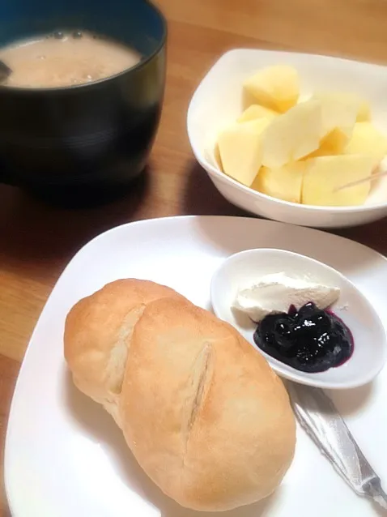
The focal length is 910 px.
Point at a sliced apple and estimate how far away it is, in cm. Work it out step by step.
Location: (336, 178)
Endpoints: (302, 189), (372, 171)
Size in the image = √((372 - 302)² + (189 - 171)²) = 72 px
Physical size ≈ 4.0 cm
Distance = focal length · physical size / size in the image = 910 · 4.0 / 72 = 50.6 cm
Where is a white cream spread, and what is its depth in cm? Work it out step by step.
Location: (282, 295)
Endpoints: (234, 301), (339, 289)
Size in the image = √((339 - 234)² + (301 - 289)²) = 106 px
Physical size ≈ 5.4 cm
Distance = focal length · physical size / size in the image = 910 · 5.4 / 106 = 46.4 cm
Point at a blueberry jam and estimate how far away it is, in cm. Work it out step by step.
Location: (305, 339)
Endpoints: (255, 331), (353, 345)
Size in the image = √((353 - 255)² + (345 - 331)²) = 99 px
Physical size ≈ 4.9 cm
Distance = focal length · physical size / size in the image = 910 · 4.9 / 99 = 45.0 cm
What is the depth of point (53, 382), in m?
0.44
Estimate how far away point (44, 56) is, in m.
0.52
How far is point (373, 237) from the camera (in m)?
0.52
